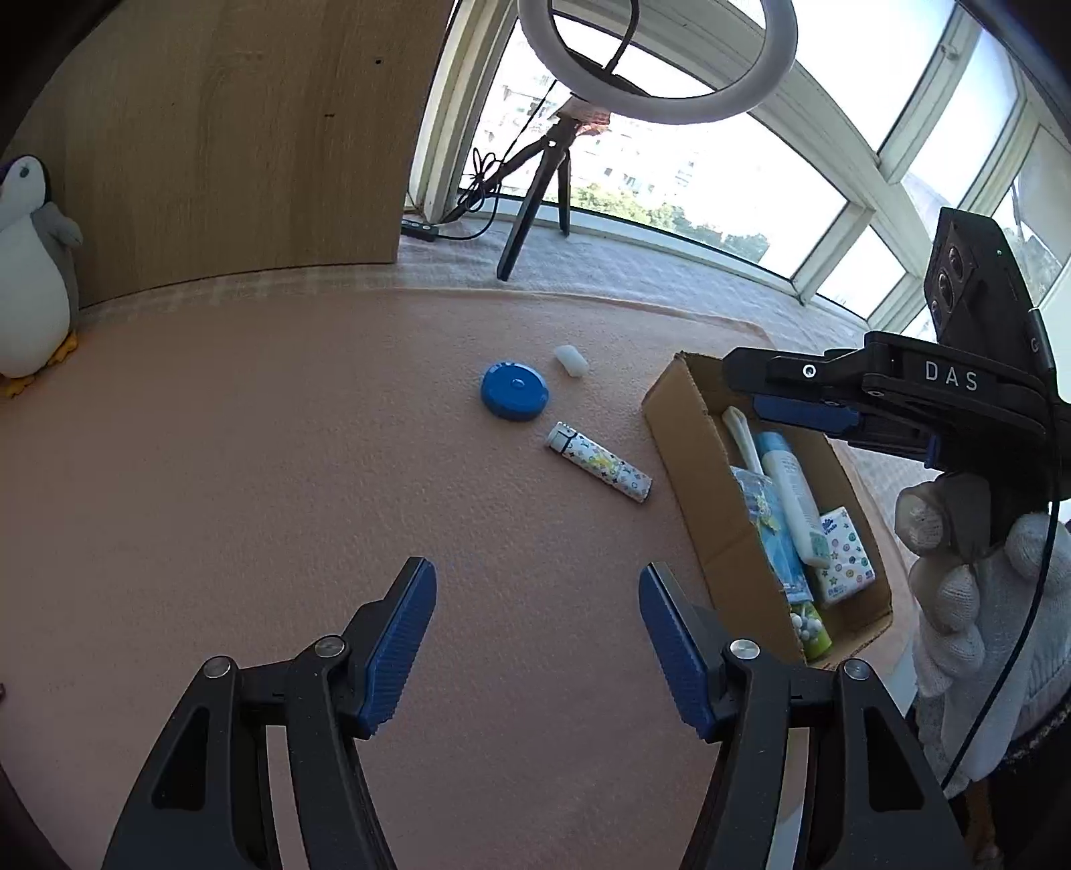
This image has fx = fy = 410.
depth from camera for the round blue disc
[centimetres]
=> Depth: 29.5 cm.
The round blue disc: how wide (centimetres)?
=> Approximately 4.9 cm.
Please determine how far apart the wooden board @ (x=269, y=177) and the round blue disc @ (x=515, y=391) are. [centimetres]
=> It's about 30.4 cm.
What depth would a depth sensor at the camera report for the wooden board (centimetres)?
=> It's 24.3 cm away.
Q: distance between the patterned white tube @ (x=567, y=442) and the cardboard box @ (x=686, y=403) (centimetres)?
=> 9.4 cm
